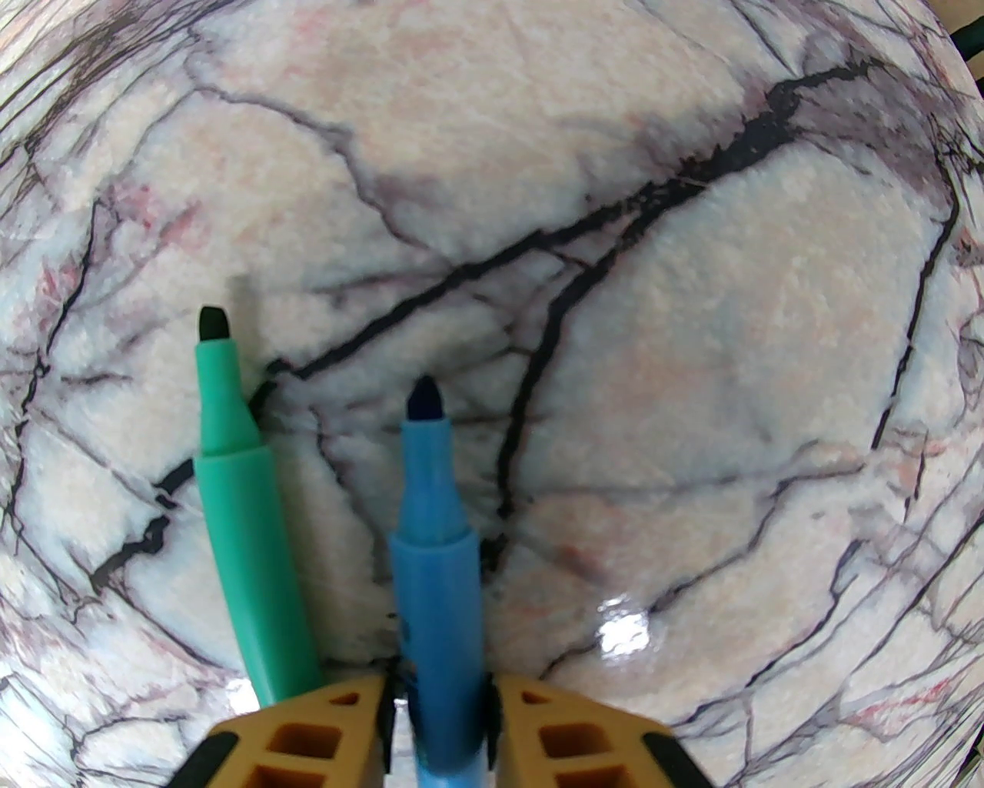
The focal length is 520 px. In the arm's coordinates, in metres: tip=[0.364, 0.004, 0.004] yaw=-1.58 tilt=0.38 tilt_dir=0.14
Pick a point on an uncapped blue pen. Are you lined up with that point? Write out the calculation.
Uncapped blue pen: at (433, 569)
Where the gripper would land: (455, 655)
Gap right in the image ≈ -0.003 m
Gap up in the image ≈ 0.024 m
Image right, in the arm's axes = (cos(yaw), sin(yaw)) = (cos(-1.58), sin(-1.58)) = (-0.009, -1.000)
Image up, in the arm's axes = (-sin(yaw), cos(yaw)) = (1.000, -0.009)
Move = gap right × image right + gap up × image up = -0.003 × (-0.009, -1.000) + 0.024 × (1.000, -0.009) = (0.024, 0.003) m
Goal = tip + move = (0.364, 0.004) + (0.024, 0.003) = (0.388, 0.007) m
Length of the move = √(0.024² + 0.003²) = 0.024 m
Lined up (within 0.02 m)? 0.024 ≥ 0.02, so no
